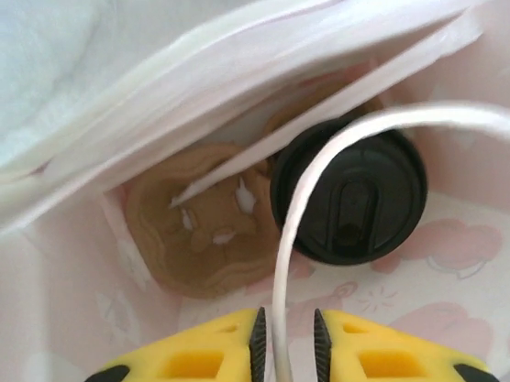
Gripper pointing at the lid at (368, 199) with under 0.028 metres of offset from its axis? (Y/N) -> N
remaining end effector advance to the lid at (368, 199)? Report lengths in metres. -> 0.105 metres along the approach axis.
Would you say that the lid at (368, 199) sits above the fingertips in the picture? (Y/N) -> Y.
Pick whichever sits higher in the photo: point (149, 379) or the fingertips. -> The fingertips are higher in the photo.
